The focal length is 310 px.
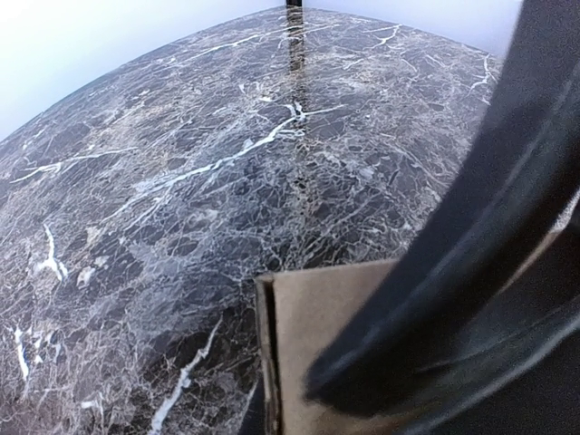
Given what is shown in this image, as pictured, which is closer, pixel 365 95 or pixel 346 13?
pixel 365 95

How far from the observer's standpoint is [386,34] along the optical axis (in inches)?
16.83

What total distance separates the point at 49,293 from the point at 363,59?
406 mm

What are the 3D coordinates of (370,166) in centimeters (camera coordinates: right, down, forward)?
(6.3, -3.8, 21.6)

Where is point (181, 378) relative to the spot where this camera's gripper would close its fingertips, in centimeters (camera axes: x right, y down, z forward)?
(-5.0, 2.2, 3.8)

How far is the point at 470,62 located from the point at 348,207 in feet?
1.171

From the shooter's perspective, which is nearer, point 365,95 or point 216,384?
point 216,384

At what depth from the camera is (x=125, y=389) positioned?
0.125 meters

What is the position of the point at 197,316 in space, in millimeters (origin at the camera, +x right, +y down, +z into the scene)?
(-44, 50, 151)

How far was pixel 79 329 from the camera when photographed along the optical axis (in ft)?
0.481

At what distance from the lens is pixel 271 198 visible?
20.1cm

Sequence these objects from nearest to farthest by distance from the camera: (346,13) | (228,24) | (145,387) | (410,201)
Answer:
1. (145,387)
2. (410,201)
3. (228,24)
4. (346,13)

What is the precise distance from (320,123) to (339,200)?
90mm

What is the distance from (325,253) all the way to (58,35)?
515 mm

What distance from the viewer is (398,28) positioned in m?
0.455

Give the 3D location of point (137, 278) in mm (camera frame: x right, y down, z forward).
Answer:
(-85, 35, 168)

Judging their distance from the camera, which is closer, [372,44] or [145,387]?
[145,387]

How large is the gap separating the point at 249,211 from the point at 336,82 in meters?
0.194

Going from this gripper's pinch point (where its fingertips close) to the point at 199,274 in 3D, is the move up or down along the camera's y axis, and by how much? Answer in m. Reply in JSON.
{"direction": "up", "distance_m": 0.023}

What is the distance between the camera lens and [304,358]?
5.1 cm

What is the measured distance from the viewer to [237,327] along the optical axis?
0.481 feet

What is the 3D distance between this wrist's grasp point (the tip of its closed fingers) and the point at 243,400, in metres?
0.045

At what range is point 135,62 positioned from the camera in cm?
42.5

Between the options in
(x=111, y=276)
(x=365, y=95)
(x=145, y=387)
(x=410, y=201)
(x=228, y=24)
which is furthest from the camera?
(x=228, y=24)

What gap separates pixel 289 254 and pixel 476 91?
30.3cm

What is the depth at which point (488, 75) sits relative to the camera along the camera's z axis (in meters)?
0.327

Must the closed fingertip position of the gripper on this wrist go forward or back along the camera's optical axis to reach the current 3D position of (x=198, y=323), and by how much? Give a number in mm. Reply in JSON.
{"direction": "forward", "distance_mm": 57}
